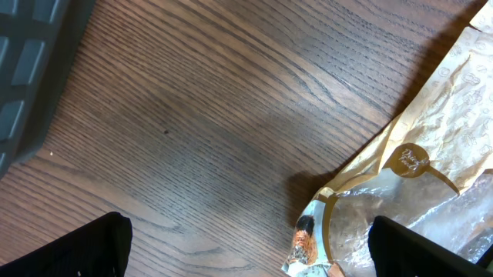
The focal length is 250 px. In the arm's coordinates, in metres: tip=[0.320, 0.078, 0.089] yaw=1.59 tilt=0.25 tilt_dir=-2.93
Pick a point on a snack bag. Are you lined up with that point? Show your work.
Snack bag: at (417, 180)
Spot straight below the gripper: (252, 156)
Offset right in the picture ≈ 0.106 m
Offset up in the picture ≈ -0.004 m
Picture right, in the arm's axes = (cos(yaw), sin(yaw)) = (cos(1.59), sin(1.59)) = (-0.019, 1.000)
Picture up, in the arm's axes = (-sin(yaw), cos(yaw)) = (-1.000, -0.019)
Move = offset right * picture right + offset up * picture up = 0.106 * (-0.019, 1.000) + (-0.004) * (-1.000, -0.019) = (0.002, 0.106) m
Target = tip + move = (0.320, 0.078) + (0.002, 0.106) = (0.322, 0.184) m
Distance to move = sqrt(0.002^2 + 0.106^2) = 0.106 m
Lined up (within 0.02 m)? 0.106 >= 0.02, so no
